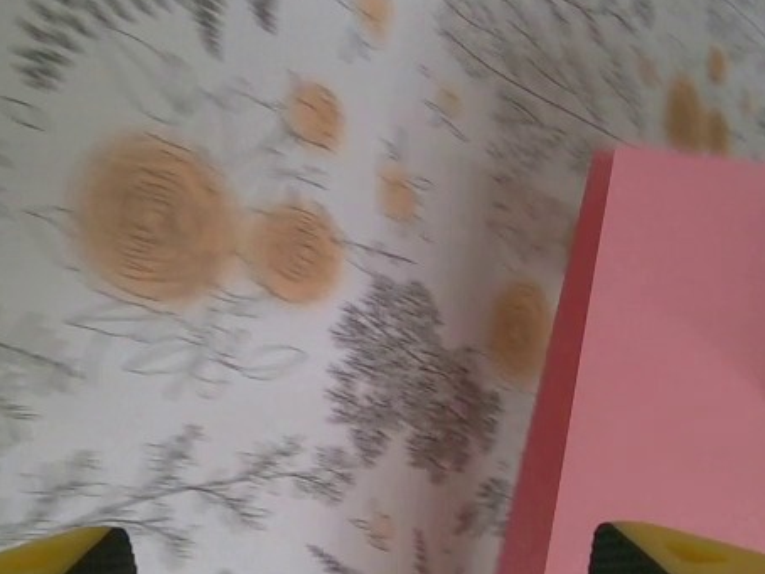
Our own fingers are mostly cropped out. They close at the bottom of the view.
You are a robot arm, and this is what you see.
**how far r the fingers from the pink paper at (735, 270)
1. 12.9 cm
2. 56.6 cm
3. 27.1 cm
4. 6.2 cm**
1.

